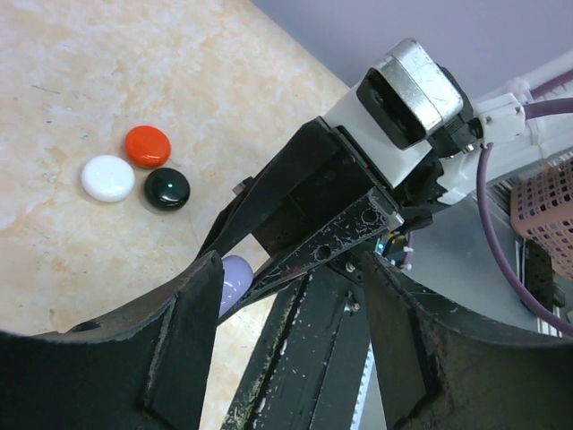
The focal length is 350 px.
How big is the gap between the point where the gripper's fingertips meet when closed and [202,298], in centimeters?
4.6

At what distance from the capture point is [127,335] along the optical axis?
6.7cm

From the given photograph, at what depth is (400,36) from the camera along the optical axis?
23.74 inches

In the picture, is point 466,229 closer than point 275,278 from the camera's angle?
No

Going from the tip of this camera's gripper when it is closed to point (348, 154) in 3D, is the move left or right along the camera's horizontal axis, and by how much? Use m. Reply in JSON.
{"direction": "right", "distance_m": 0.030}

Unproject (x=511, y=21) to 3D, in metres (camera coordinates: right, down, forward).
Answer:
(0.339, -0.298, 0.532)

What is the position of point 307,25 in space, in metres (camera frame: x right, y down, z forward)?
(0.030, -0.349, 0.638)

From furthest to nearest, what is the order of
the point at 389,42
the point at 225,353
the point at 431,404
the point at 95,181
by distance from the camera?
the point at 389,42 > the point at 225,353 > the point at 95,181 > the point at 431,404

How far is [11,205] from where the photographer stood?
310mm

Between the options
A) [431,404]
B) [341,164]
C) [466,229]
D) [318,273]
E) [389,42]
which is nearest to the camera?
[431,404]

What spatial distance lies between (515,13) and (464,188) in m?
0.350

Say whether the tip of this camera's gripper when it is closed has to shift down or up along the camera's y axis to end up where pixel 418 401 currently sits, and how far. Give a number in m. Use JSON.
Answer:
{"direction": "down", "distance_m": 0.025}

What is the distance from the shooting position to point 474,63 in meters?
0.596

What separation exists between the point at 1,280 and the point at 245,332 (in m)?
0.226

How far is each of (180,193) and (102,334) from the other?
32.6 cm

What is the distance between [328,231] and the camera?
19.2 centimetres

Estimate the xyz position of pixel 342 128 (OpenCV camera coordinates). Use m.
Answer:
(0.029, -0.049, 0.199)

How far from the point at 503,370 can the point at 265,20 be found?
25.79 inches

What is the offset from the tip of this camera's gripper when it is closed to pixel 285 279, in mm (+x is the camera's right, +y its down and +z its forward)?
(-4, 17, 49)

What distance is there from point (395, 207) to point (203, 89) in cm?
37.0

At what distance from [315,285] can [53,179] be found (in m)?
0.312

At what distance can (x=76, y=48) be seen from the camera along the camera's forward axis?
0.396 m

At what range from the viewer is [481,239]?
27.31 inches

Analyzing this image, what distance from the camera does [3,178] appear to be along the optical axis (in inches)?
12.36

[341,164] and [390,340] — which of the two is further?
[341,164]

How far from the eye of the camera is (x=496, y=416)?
5.7 cm
